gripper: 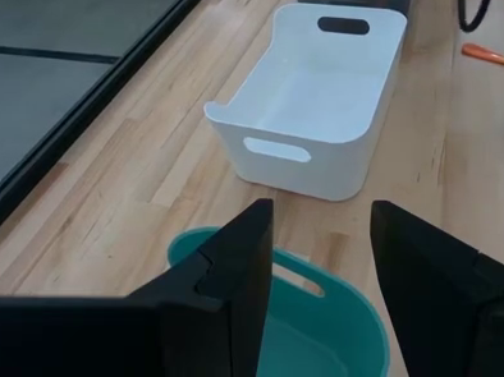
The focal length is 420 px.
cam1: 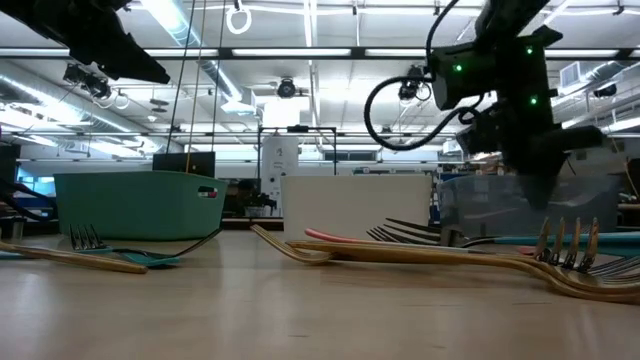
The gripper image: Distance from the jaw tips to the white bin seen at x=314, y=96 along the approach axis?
Moving straight along its axis, the tool tip reaches the level of the white bin seen at x=314, y=96 after 0.356 m.
